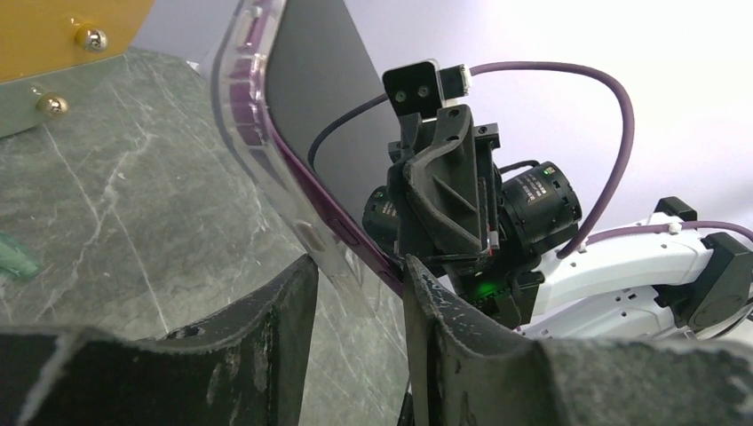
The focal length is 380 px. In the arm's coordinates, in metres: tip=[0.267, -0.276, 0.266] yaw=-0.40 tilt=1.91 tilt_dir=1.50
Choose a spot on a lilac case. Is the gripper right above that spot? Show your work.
Lilac case: at (344, 250)
Going straight down, the gripper lands: below the picture
Gap right in the picture ≈ -0.014 m
Gap up in the picture ≈ -0.022 m, after correcting for the viewing angle (in raw pixels, the point is above the landing spot)
Picture right, in the arm's axes = (cos(yaw), sin(yaw)) = (cos(-0.40), sin(-0.40)) = (0.921, -0.389)
Picture up, in the arm's axes = (-sin(yaw), cos(yaw)) = (0.389, 0.921)
Move = gap right × picture right + gap up × picture up = -0.014 × (0.921, -0.389) + (-0.022) × (0.389, 0.921) = (-0.021, -0.015) m
Target = tip + move = (0.267, -0.276) + (-0.021, -0.015) = (0.246, -0.291) m
Length of the move = √((-0.021)² + (-0.015)²) = 0.026 m
Lined up (within 0.02 m)? 0.026 ≥ 0.02, so no
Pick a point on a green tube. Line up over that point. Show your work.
Green tube: at (19, 262)
Going straight down, the gripper lands: below the picture
Gap right in the picture ≈ -0.143 m
Gap up in the picture ≈ 0.118 m
Picture right, in the arm's axes = (cos(yaw), sin(yaw)) = (cos(-0.40), sin(-0.40)) = (0.921, -0.389)
Picture up, in the arm's axes = (-sin(yaw), cos(yaw)) = (0.389, 0.921)
Move = gap right × picture right + gap up × picture up = -0.143 × (0.921, -0.389) + 0.118 × (0.389, 0.921) = (-0.086, 0.164) m
Target = tip + move = (0.267, -0.276) + (-0.086, 0.164) = (0.181, -0.112) m
Length of the move = √((-0.086)² + 0.164²) = 0.185 m
Lined up already (within 0.02 m)? 0.185 ≥ 0.02, so no
